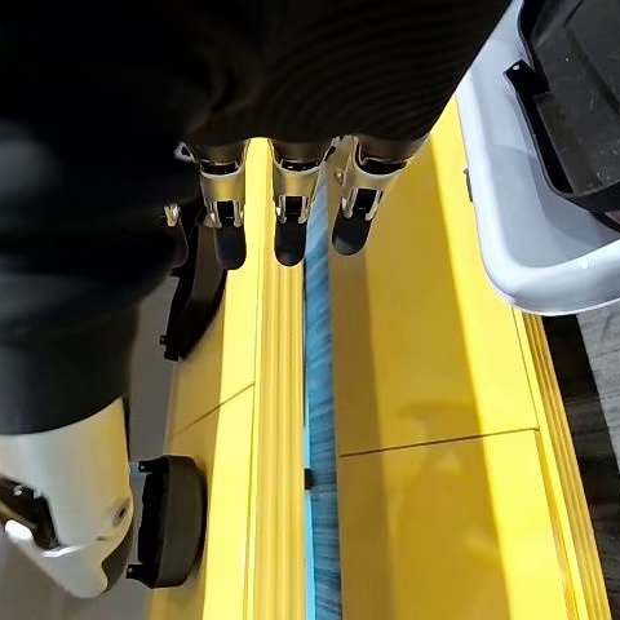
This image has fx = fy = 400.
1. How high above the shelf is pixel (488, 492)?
0.0 cm.
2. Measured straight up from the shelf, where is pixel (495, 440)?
0.0 cm.
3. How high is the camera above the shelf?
46.5 cm.
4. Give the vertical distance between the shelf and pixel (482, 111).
24.5 cm.
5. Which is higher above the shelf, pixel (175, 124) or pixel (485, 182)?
Pixel (175, 124).
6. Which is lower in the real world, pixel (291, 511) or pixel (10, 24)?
Pixel (291, 511).
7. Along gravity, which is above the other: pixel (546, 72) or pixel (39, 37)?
Pixel (39, 37).
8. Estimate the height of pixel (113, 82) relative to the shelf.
46.8 cm.
